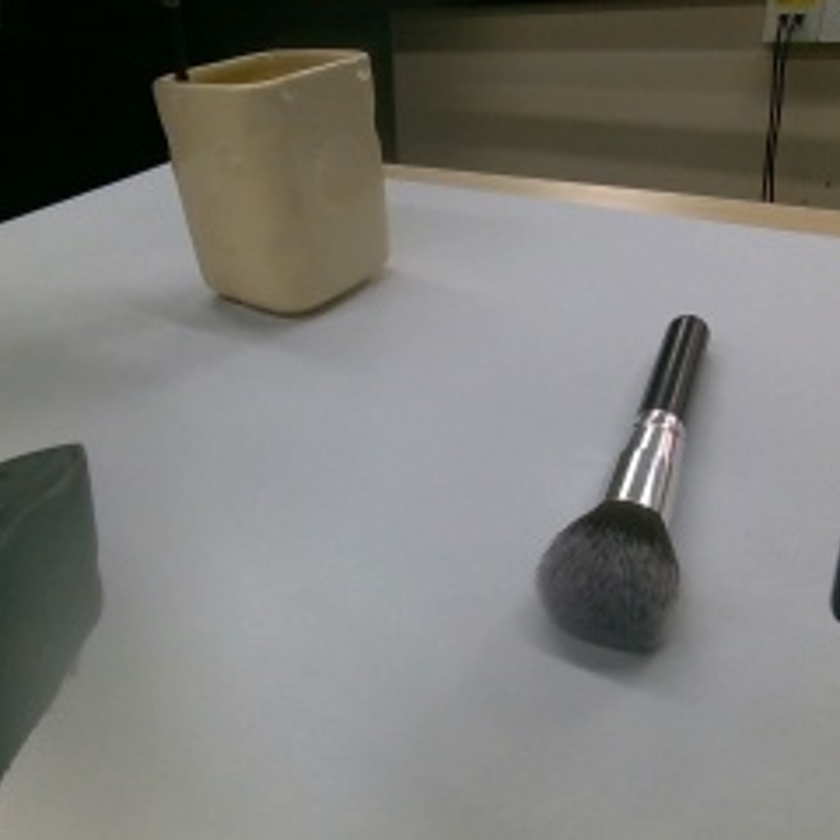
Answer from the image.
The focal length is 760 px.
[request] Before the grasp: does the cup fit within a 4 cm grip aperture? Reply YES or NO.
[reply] NO
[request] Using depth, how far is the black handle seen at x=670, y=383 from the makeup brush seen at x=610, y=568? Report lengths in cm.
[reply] Roughly 10.2 cm
